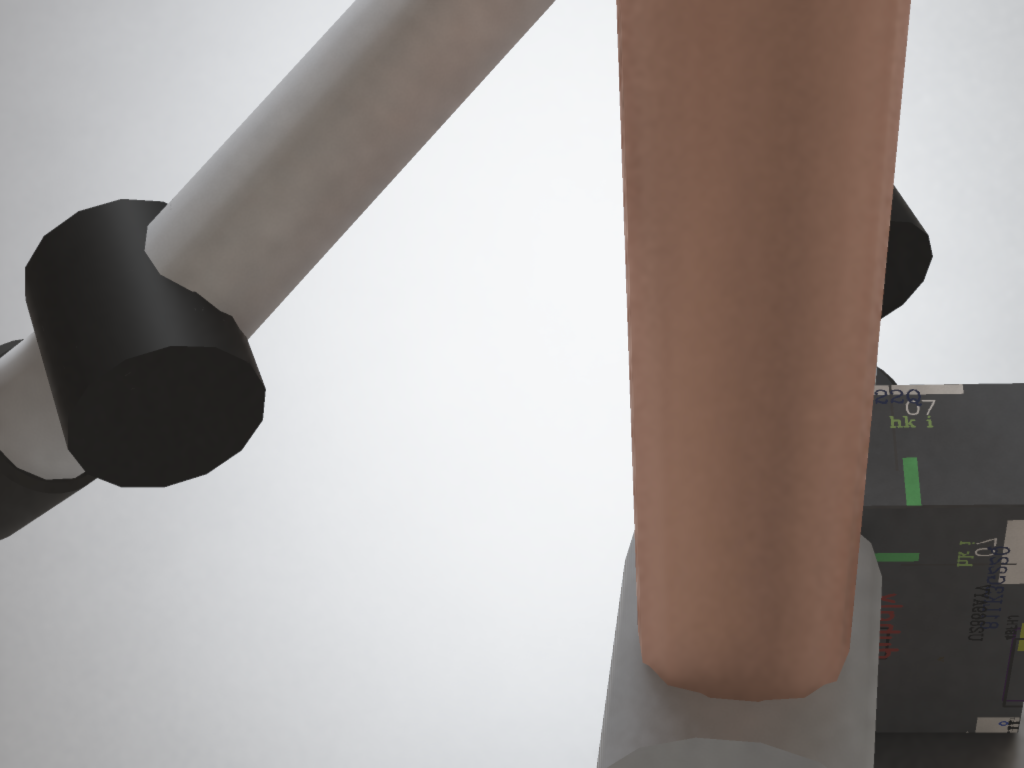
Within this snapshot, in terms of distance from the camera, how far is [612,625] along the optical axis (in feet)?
3.454

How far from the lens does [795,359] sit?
64.8 centimetres

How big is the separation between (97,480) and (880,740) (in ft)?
1.372

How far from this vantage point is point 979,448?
892mm

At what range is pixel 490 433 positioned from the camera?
1.136 m

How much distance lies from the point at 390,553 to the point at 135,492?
0.140 meters

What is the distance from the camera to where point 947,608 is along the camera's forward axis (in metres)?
0.927

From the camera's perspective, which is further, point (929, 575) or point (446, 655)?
point (446, 655)

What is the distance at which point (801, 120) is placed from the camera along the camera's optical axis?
57.6cm

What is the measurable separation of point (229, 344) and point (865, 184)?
21.7 cm

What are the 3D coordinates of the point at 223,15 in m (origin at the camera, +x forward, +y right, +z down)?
(1.372, -0.179, -0.229)

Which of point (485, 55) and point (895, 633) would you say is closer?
point (485, 55)

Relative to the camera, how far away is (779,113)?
57.2 cm

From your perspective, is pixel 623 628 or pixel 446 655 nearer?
pixel 623 628

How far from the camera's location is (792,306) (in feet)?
2.067

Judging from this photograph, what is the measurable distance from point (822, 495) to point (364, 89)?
0.654 ft

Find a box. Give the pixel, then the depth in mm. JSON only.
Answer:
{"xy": [948, 555], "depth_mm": 899}

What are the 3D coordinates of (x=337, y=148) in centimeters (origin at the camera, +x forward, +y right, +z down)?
(72.5, -5.7, -7.7)
